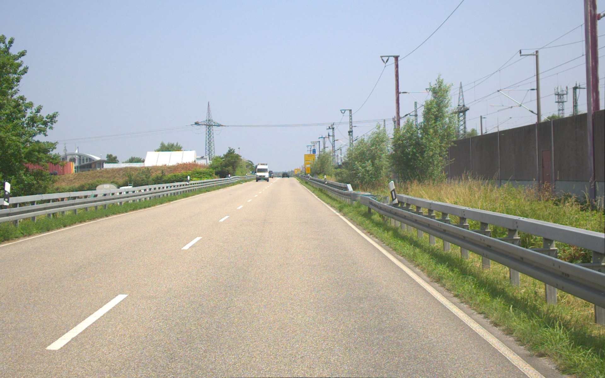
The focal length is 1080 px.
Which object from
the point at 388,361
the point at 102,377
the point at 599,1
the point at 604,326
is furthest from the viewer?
the point at 599,1

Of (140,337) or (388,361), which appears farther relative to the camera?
(140,337)

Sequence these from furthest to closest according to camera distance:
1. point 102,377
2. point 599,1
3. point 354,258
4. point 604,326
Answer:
point 599,1 > point 354,258 > point 604,326 > point 102,377

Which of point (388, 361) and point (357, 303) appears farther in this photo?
point (357, 303)

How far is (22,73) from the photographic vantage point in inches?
1516

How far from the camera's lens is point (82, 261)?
723 inches

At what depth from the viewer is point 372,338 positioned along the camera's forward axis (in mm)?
10009

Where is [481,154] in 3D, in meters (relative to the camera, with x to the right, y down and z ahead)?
(9.50, -1.58, 56.52)

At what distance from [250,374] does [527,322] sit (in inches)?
130

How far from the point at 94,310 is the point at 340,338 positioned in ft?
11.0

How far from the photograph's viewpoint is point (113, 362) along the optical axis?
343 inches

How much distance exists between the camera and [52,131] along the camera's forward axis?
125ft

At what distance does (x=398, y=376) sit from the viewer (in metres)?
8.10

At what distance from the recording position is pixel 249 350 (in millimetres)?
9272

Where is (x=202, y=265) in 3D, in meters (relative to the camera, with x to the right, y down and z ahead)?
(-1.60, 1.30, 17.67)

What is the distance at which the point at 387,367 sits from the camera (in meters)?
8.55

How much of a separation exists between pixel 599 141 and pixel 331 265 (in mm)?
19218

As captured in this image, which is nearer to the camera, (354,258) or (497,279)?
(497,279)

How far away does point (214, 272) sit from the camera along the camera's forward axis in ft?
53.4

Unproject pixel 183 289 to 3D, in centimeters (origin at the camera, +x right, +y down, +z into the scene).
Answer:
(-153, 135, 1413)

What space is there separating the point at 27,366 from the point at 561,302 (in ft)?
21.1

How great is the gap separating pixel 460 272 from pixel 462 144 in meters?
37.6

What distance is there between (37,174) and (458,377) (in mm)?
31859
